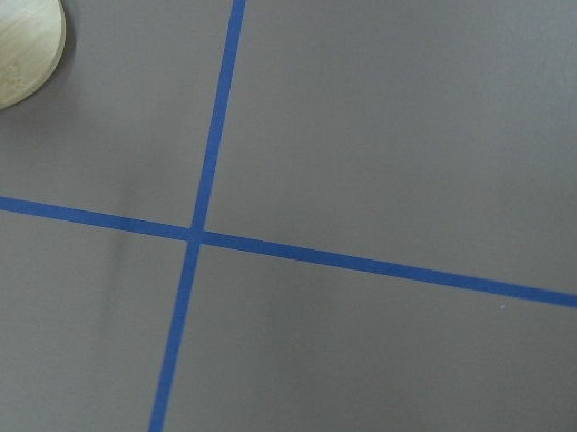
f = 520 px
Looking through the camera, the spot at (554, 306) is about 40cm away.
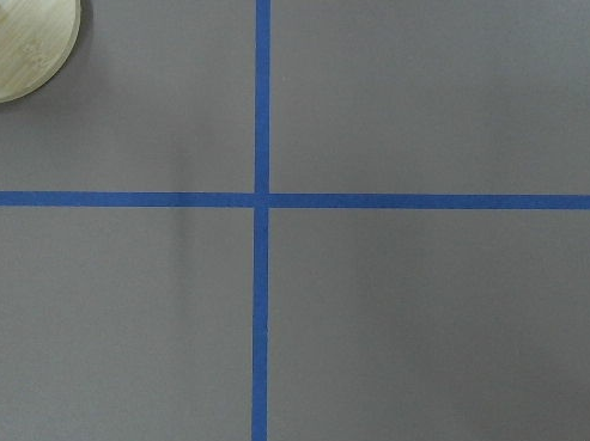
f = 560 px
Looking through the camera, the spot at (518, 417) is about 38cm away.
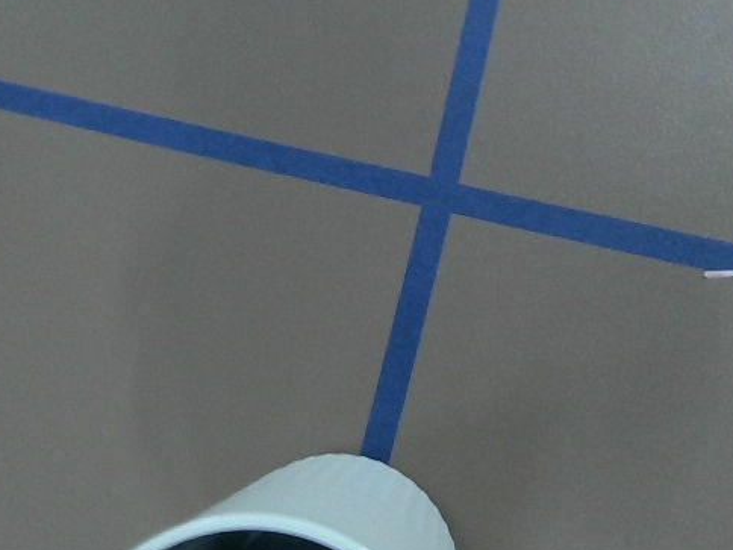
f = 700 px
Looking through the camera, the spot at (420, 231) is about 23cm away.
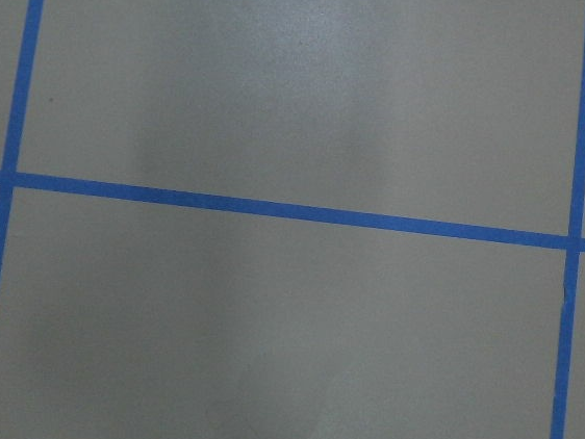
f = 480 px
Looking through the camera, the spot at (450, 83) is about 35cm away.
